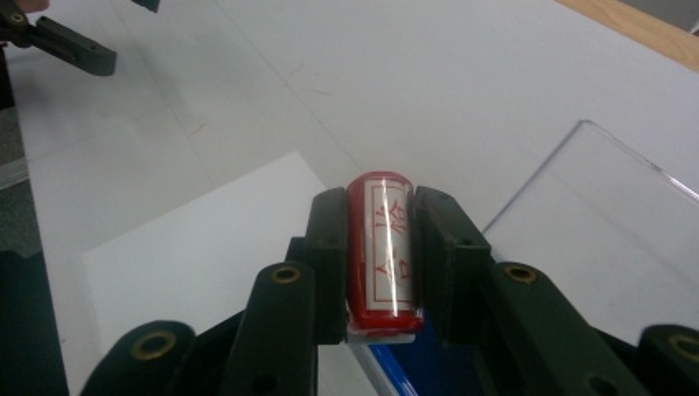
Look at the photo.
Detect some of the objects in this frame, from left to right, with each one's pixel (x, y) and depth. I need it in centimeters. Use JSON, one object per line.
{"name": "white paper sheet", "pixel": [197, 264], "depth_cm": 21.3}
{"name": "blue plastic object", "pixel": [424, 367], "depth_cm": 16.7}
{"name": "clear plastic tray", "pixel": [619, 235], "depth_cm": 22.1}

